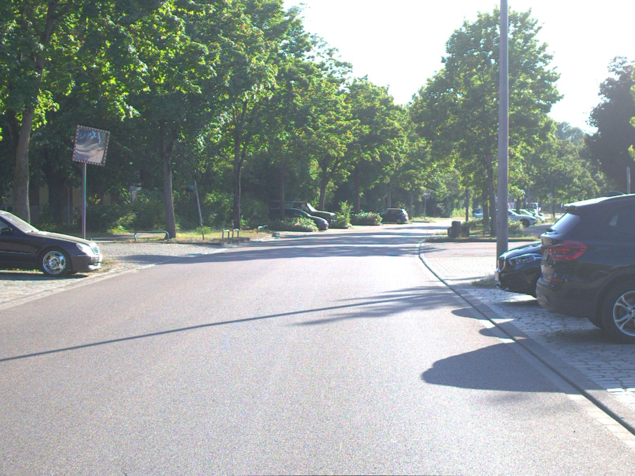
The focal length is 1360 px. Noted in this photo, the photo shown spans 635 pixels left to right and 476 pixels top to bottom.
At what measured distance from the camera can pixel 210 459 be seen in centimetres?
833

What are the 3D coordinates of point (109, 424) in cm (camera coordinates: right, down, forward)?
(-146, 130, 955)

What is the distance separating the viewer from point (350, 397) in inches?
429

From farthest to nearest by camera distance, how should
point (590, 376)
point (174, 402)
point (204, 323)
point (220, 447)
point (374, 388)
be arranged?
point (204, 323) → point (590, 376) → point (374, 388) → point (174, 402) → point (220, 447)

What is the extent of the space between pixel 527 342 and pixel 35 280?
47.8ft

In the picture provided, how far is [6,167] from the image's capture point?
60258 mm

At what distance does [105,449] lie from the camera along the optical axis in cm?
864

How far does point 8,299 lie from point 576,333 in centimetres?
1044

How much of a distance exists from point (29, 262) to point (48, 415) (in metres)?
20.4

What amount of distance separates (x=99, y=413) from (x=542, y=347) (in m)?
6.18

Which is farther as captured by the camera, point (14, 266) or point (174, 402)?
point (14, 266)

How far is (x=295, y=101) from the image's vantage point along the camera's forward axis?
71.0 meters

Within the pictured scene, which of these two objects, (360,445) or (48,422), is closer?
(360,445)

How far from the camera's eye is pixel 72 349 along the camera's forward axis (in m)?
14.8

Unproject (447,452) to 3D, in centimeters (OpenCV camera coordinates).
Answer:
(82, 135, 860)

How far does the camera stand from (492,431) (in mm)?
9372

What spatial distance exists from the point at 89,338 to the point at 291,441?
7.42 metres

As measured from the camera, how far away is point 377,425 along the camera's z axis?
31.5 ft

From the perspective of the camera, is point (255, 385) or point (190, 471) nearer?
point (190, 471)

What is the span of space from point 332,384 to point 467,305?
364 inches

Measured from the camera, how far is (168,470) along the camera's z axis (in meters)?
8.02

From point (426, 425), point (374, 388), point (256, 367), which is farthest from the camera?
point (256, 367)

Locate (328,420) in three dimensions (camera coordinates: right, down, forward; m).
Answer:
(0.08, 1.29, 9.70)
